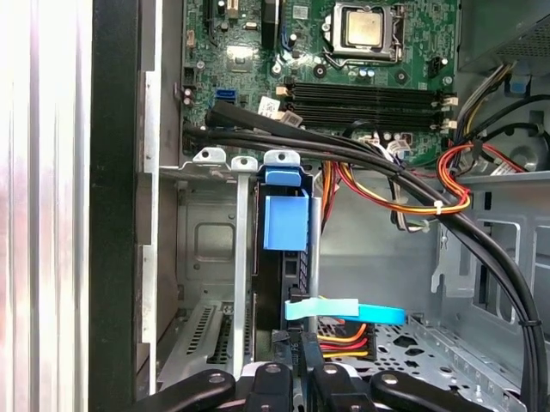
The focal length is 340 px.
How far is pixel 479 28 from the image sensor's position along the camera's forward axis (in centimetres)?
29.3

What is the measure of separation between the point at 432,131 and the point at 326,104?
102 millimetres

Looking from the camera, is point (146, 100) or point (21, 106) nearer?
point (146, 100)

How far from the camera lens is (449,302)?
30.9 cm

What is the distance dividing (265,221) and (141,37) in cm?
9.7

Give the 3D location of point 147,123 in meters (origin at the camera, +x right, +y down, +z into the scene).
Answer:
(-0.056, -0.038, 0.148)

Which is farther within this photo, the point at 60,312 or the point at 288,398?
the point at 60,312

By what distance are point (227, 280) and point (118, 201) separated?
189 mm

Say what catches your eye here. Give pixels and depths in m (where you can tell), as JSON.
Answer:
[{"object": "light blue data cable", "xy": [343, 312]}, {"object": "disk", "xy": [284, 258], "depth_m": 0.169}]

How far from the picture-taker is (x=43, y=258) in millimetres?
309

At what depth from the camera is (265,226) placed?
6.39 inches

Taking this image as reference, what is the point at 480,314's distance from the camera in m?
0.269

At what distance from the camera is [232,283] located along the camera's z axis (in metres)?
0.317

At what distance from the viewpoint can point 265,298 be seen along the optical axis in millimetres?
169

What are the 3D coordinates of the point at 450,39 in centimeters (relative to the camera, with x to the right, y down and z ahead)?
(16.3, -15.9, 31.2)

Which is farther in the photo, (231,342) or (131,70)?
(231,342)

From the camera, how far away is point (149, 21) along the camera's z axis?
0.477ft

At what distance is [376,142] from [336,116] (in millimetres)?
44
